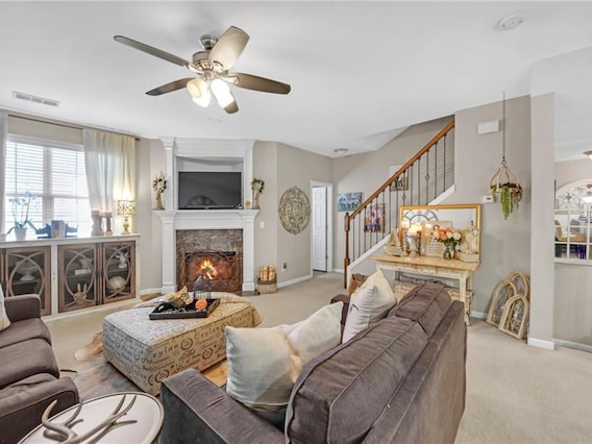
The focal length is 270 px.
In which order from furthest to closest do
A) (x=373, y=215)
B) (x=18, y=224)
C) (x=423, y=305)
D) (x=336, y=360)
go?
(x=373, y=215), (x=18, y=224), (x=423, y=305), (x=336, y=360)

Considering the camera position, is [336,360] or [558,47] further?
[558,47]

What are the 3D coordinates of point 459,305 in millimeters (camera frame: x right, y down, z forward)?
(1036, 530, 1637)

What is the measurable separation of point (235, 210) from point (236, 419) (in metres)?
4.02

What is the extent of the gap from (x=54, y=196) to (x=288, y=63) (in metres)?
3.75

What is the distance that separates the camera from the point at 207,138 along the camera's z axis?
185 inches

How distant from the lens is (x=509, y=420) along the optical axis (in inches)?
65.3

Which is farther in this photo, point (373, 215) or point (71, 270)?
point (373, 215)

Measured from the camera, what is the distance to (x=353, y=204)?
592cm

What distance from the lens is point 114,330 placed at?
7.64 ft

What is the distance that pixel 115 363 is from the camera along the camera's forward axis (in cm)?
235

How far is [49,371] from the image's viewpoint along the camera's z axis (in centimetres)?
168

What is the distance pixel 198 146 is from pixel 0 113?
2.28m

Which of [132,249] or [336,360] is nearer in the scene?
[336,360]

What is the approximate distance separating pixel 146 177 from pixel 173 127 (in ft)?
3.41

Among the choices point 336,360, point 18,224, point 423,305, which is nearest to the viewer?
point 336,360

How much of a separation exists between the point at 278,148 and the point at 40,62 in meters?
3.17

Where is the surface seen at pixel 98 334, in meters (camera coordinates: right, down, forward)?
(-2.18, 1.24, 3.11)

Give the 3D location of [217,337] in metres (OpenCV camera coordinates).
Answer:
(-0.68, 1.00, 2.38)

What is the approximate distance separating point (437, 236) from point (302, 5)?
293cm

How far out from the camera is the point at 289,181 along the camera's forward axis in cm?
521

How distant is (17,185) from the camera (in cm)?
363

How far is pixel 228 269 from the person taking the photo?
4.87 meters
